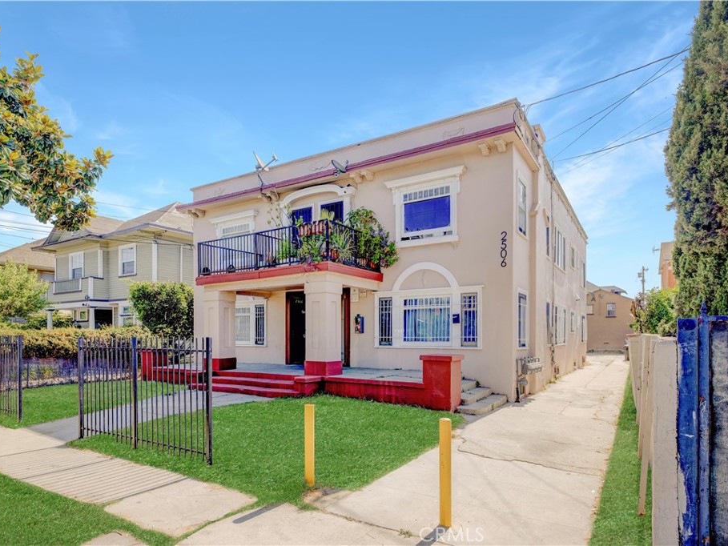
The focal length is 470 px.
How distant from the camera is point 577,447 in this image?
7182mm

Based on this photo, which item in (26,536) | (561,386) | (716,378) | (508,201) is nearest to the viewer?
(716,378)

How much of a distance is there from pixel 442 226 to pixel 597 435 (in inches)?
244

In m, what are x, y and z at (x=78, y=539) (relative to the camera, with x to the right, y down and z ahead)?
(-2.58, 2.40, 4.17)

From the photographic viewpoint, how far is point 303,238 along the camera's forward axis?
12.3 m

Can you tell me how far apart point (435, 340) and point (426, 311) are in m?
0.81

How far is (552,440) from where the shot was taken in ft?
24.9

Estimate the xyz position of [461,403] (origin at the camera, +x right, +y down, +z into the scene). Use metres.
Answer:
(2.06, 2.75, 9.84)

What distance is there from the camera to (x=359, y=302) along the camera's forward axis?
13390 mm

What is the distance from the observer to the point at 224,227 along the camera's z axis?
54.9 ft

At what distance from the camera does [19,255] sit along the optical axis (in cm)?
3155

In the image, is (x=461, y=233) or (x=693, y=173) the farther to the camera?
(x=461, y=233)

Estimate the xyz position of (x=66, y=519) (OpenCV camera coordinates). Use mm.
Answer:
(-2932, 2431, 4556)

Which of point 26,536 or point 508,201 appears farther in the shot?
point 508,201

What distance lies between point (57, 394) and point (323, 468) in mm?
9787

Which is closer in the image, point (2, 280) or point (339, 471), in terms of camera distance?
point (339, 471)

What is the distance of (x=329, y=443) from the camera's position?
7035 mm

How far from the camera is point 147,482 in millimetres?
5687

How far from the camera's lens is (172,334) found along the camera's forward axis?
18.2m

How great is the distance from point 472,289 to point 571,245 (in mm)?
11004

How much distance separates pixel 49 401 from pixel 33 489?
6743mm

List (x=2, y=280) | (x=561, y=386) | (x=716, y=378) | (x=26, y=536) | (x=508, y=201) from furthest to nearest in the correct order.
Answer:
(x=2, y=280), (x=561, y=386), (x=508, y=201), (x=26, y=536), (x=716, y=378)

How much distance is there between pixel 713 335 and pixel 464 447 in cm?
449
